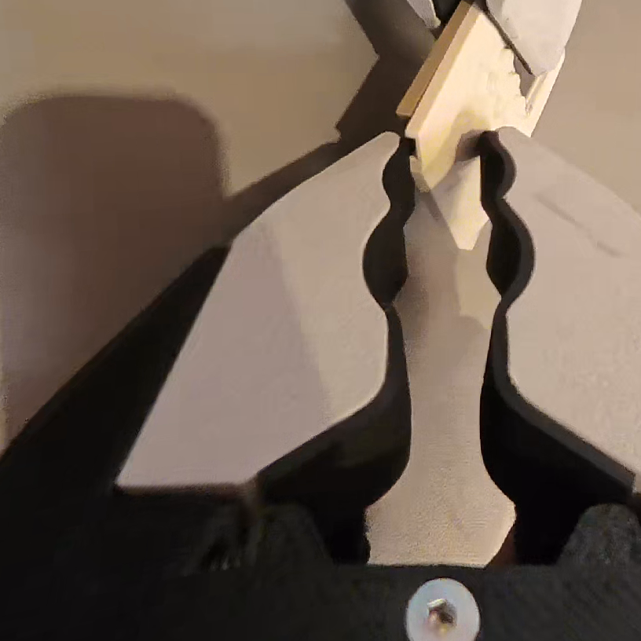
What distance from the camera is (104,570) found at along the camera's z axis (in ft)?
0.225

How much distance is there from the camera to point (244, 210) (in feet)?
0.537

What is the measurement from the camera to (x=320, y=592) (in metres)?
0.059

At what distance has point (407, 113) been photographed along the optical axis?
124mm
